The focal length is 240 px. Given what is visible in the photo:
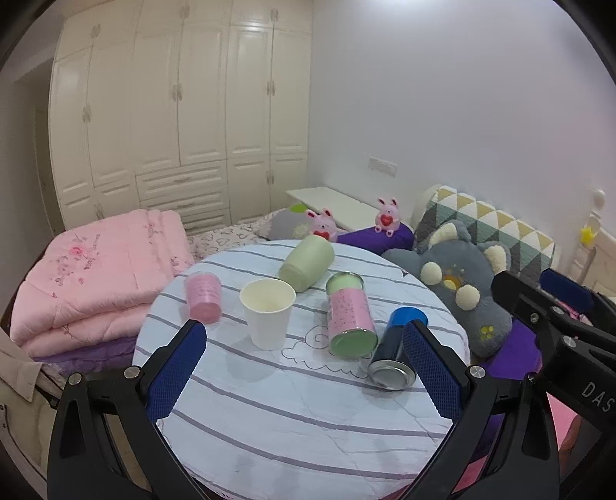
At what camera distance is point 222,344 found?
1.050ft

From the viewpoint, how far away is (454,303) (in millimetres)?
716

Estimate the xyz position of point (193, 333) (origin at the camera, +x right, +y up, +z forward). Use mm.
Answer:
(-49, -36, 95)

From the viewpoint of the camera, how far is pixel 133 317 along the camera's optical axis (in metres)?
0.653

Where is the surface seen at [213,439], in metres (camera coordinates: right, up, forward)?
(-0.100, -0.209, 0.190)

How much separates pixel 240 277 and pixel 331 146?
1.688 m

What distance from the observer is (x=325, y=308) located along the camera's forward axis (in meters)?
0.402

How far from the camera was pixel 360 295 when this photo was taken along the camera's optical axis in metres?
0.339

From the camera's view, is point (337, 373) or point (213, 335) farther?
point (213, 335)

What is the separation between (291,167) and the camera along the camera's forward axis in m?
2.144

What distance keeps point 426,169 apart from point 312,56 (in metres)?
1.537

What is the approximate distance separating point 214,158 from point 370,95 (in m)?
1.297

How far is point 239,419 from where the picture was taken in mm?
220

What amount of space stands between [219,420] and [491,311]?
0.820m

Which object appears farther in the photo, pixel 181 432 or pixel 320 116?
pixel 320 116

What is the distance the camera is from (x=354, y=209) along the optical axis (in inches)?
61.46

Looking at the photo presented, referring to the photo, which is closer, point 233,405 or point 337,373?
point 233,405

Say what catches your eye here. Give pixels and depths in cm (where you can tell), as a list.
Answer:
- small pink cup [203, 296]: 33.9 cm
- white paper cup [268, 313]: 27.4 cm
- green cup [307, 262]: 42.5 cm
- round table [293, 408]: 24.0 cm
- pink quilt [96, 265]
